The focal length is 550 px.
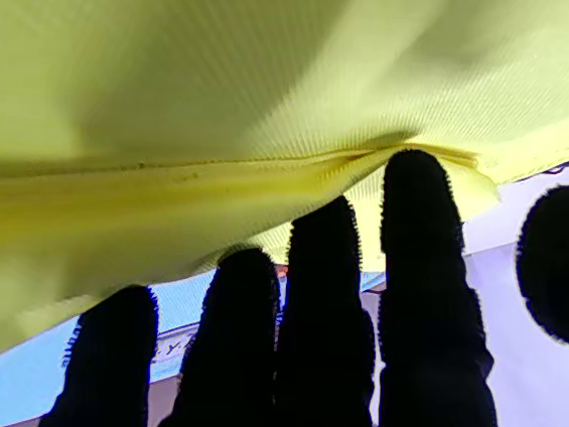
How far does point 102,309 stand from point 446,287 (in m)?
0.063

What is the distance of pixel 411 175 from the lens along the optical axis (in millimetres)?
103

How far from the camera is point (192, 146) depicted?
0.091 meters

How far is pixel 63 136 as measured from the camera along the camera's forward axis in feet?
0.262

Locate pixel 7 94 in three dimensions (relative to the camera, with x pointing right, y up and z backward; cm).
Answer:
(-3.3, 1.5, -6.9)

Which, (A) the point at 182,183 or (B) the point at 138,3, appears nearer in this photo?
(B) the point at 138,3

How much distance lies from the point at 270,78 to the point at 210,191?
25 mm

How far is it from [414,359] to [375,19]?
49 mm

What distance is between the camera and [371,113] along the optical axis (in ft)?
0.328

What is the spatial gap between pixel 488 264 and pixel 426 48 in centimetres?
81.8

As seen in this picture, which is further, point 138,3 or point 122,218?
point 122,218

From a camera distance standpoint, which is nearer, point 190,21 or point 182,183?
point 190,21

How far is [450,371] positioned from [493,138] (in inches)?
2.50

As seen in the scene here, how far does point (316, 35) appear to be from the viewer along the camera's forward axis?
76mm

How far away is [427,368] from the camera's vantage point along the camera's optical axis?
7.8 centimetres

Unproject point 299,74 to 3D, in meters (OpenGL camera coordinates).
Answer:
(0.002, 0.021, -0.082)

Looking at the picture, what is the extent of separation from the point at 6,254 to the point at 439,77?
0.246 feet

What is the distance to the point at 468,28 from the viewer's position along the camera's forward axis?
0.084 meters

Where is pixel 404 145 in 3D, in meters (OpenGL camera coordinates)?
(0.026, 0.015, -0.115)

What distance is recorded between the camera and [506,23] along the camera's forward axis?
8.6cm

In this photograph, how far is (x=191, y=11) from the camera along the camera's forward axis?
2.60 inches
